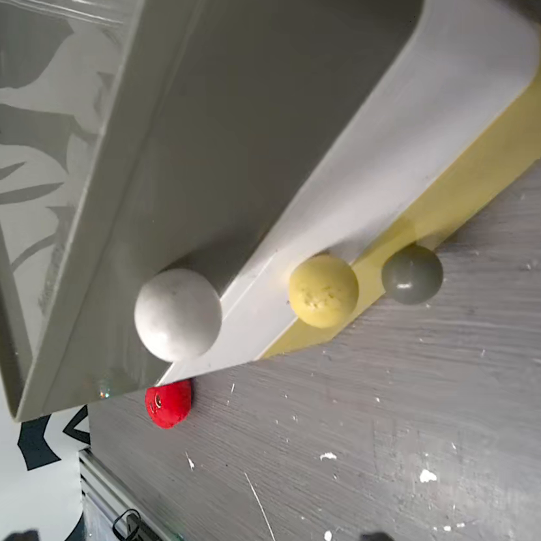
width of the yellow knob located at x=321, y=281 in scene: 0.028 meters
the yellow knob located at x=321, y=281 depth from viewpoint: 0.178 meters
